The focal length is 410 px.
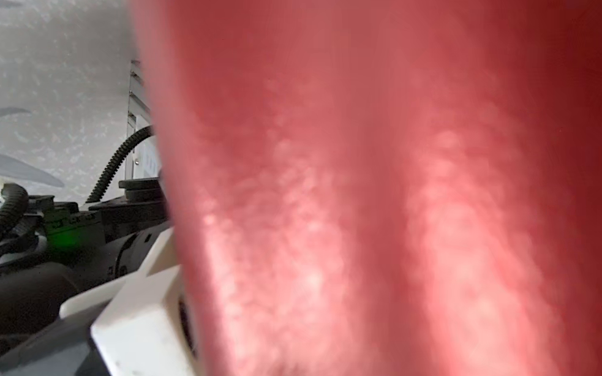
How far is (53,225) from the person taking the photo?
27.2 centimetres

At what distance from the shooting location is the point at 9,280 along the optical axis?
203 millimetres

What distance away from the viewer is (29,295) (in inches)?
7.79

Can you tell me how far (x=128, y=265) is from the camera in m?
0.229

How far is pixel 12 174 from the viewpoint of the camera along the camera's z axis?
634 mm

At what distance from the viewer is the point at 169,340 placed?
0.390ft

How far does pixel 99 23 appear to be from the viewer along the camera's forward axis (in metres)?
0.620

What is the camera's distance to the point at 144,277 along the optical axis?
0.140 meters

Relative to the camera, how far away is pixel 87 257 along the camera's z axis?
255 millimetres
